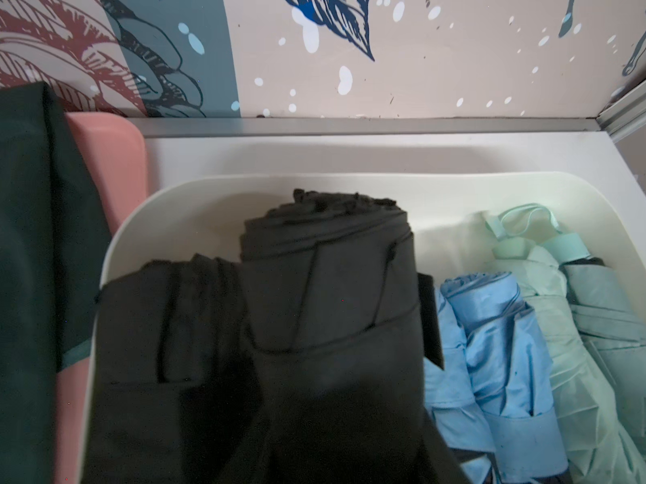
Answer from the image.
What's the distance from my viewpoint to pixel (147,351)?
Somewhere near 3.9 in.
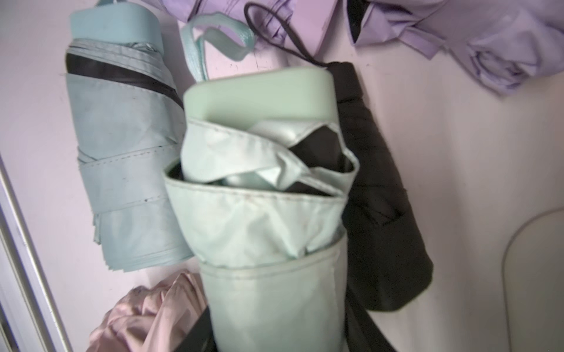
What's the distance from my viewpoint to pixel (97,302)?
Somewhere near 6.5 in.
